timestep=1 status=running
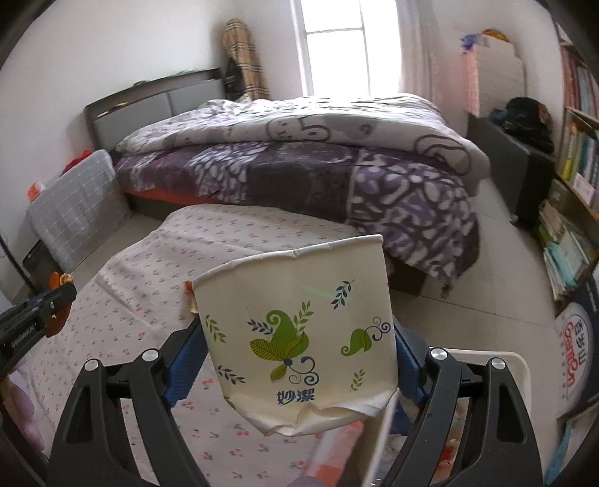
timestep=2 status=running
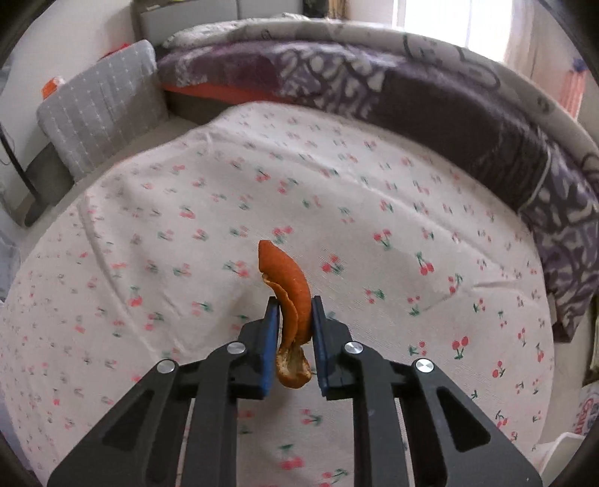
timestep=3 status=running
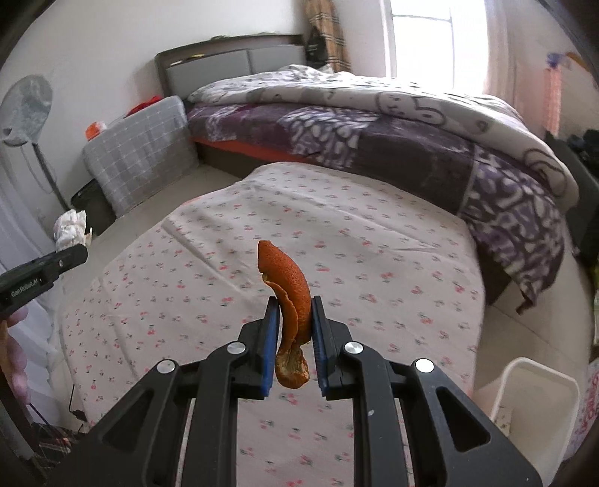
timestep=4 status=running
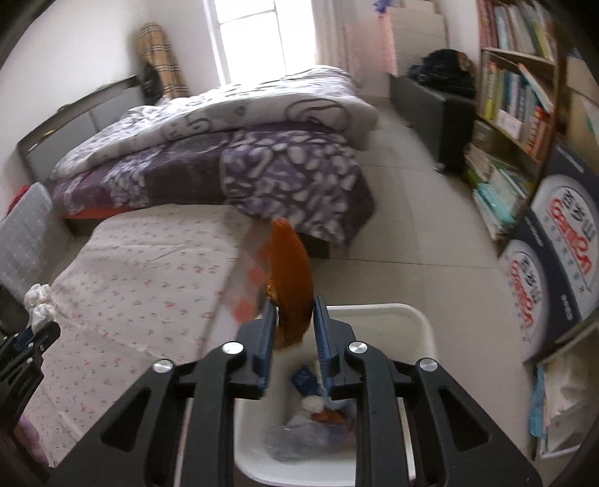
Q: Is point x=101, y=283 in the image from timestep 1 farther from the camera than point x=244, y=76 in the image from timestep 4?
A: No.
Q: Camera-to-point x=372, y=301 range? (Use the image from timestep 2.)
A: 5.5 inches.
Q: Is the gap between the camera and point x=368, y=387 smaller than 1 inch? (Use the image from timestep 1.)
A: No.
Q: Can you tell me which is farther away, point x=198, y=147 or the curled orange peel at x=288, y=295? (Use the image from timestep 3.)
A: Point x=198, y=147.
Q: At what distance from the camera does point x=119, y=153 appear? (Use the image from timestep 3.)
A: 36.5 inches.
